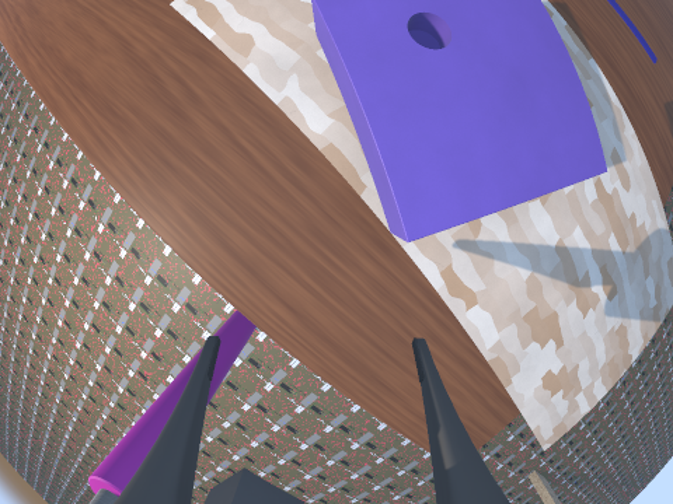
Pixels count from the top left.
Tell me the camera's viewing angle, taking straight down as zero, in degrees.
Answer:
9°
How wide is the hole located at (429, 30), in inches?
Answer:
1 inch
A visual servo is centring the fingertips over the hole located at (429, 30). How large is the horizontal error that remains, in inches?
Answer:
7 inches
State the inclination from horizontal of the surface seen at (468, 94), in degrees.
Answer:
0°
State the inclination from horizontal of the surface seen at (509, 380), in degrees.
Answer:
0°
